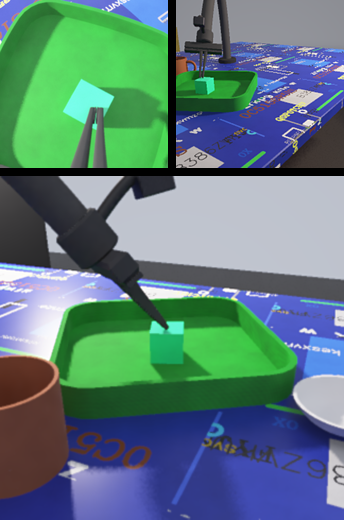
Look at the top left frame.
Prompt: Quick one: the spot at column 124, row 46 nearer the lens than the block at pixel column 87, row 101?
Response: No

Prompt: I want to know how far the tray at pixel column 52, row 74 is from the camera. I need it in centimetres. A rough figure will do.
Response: About 21 centimetres

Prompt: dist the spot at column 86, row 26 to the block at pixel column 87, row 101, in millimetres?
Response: About 132 millimetres

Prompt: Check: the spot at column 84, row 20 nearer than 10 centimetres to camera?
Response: No

